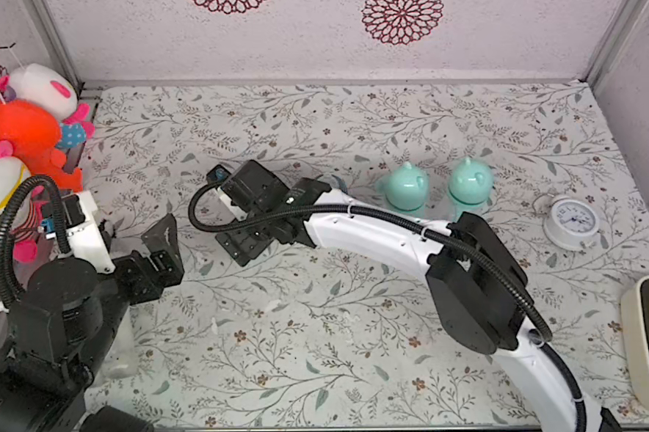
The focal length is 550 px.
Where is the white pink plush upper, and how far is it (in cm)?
(45, 86), 95.5 cm
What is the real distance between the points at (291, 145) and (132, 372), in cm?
51.2
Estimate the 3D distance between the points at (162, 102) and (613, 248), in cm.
94.6
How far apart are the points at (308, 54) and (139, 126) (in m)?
0.401
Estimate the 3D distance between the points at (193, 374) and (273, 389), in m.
0.127
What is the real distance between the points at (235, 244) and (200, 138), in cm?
34.9
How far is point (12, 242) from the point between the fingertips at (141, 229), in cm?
16.4
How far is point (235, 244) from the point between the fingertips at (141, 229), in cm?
20.4
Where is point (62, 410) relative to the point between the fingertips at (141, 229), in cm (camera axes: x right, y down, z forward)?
0.2, 11.3, -22.2
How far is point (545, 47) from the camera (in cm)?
122.0
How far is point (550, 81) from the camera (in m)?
1.258
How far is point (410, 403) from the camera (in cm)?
81.7
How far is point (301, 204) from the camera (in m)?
0.688
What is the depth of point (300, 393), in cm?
82.4
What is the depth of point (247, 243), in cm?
84.2
